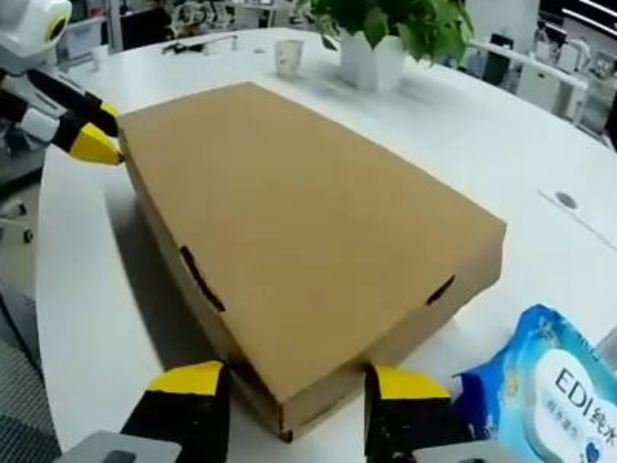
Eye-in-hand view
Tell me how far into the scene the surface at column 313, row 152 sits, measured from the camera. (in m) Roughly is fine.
0.19 m, roughly.
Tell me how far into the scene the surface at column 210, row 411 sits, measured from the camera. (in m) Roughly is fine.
0.08 m, roughly.
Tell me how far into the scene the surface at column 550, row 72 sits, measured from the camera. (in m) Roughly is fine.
2.01 m, roughly.
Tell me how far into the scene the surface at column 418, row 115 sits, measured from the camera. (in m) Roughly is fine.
0.54 m, roughly.
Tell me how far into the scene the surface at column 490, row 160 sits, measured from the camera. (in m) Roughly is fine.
0.43 m, roughly.
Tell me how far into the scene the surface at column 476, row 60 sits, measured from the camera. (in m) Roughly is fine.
3.57 m, roughly.
